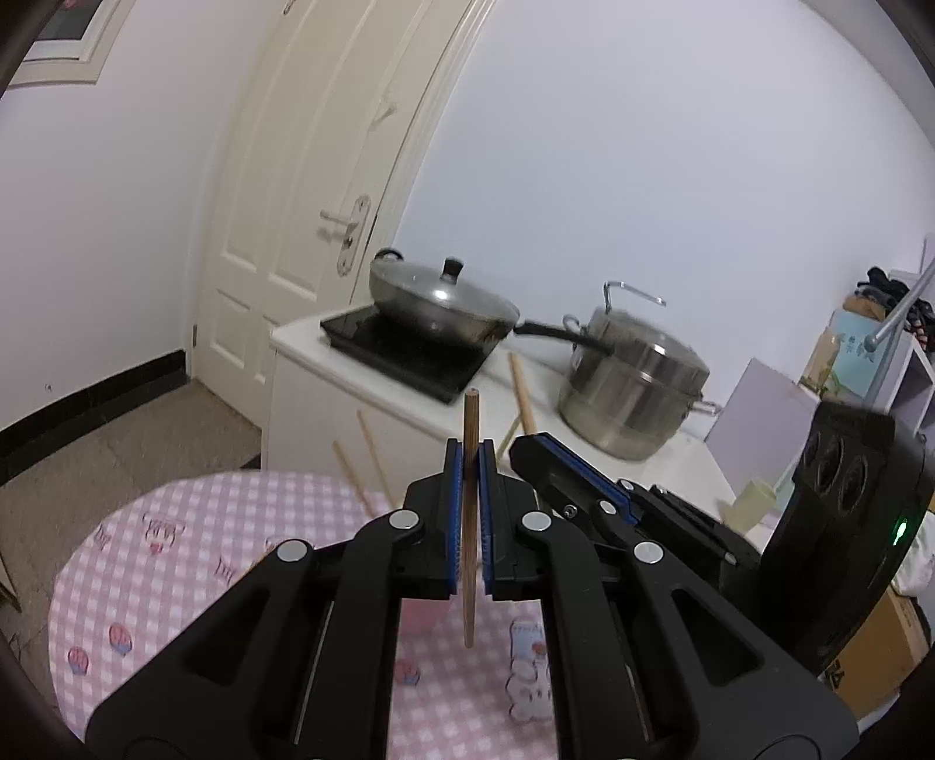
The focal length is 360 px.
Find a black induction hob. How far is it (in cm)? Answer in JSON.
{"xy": [409, 355], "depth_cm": 61.9}
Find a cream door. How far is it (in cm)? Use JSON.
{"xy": [302, 204], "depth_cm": 100.7}
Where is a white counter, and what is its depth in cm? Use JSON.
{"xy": [322, 346], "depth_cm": 60.6}
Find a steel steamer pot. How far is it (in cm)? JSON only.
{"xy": [632, 386], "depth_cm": 58.0}
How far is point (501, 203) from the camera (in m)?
0.873
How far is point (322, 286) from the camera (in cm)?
106.8
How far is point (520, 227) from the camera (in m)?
0.879
